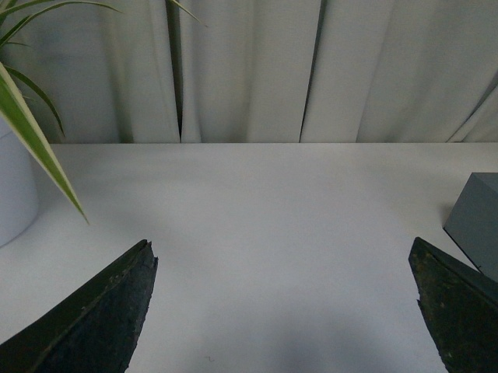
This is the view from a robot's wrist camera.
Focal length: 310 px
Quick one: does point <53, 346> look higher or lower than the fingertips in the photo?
lower

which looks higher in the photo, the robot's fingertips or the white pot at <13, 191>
the white pot at <13, 191>

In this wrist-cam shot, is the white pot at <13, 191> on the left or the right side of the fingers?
left

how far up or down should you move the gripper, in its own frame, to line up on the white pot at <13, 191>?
down: 0.093 m

